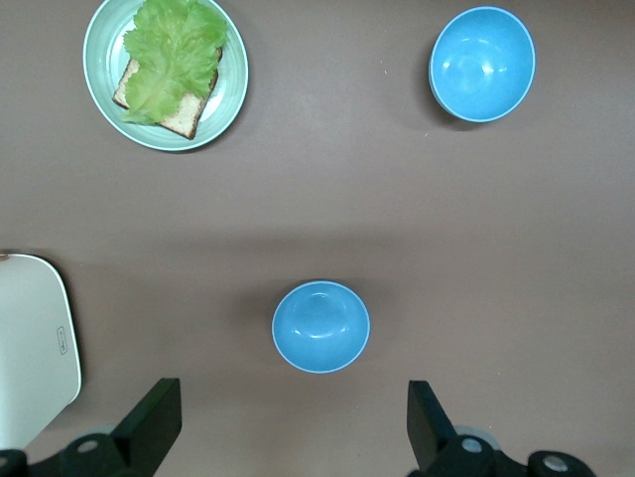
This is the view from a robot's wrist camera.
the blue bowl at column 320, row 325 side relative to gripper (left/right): right
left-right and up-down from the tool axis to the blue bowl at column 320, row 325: 1.0 cm right; 9.7 cm down
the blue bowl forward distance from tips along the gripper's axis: 40.6 cm
